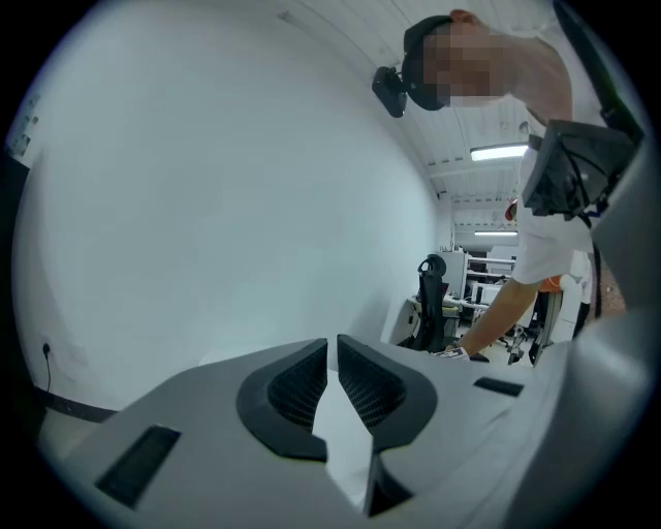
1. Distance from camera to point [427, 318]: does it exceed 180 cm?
No.
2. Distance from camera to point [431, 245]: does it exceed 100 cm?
Yes.
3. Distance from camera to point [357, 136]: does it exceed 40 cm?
Yes.
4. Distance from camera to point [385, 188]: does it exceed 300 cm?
No.
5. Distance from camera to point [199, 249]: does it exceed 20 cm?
Yes.
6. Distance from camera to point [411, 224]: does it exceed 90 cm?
Yes.
